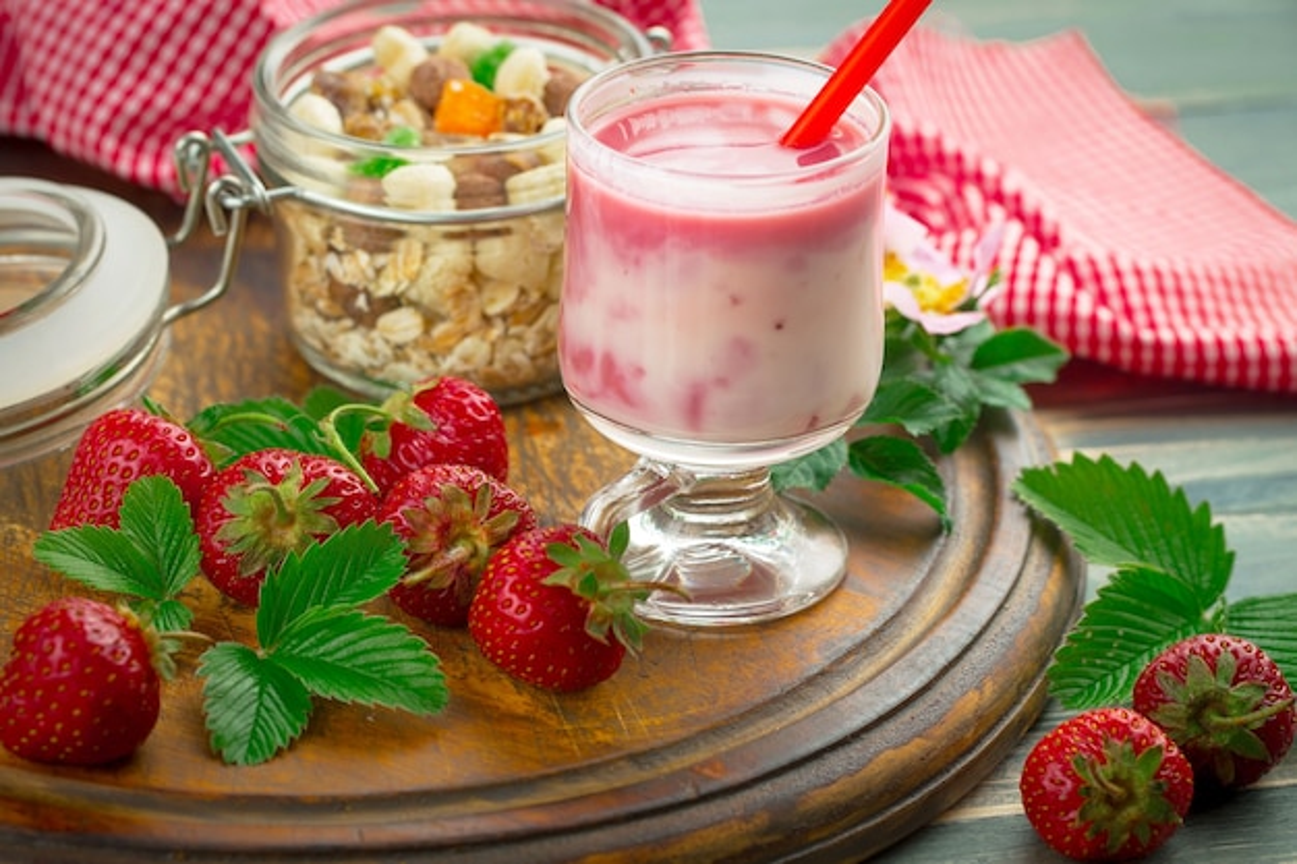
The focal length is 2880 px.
1. What's the z-distance of the metal wire clasp located at 214,204 from the camera in millimeters?
716 millimeters
2. the depth at the green leaf located at 1132,521 in millimeters?
649 millimeters
3. How far does the strawberry leaf located at 318,647 lie from the point of view of this shot in millimeters?
584 millimeters
4. In terms of distance from the camera, by what margin does pixel 1293,208 exceed the red strawberry located at 272,514 in millimeters?
254 millimeters
5. Depth estimate for the glass foot base located at 734,562, please. Answer in millimeters.
645 millimeters
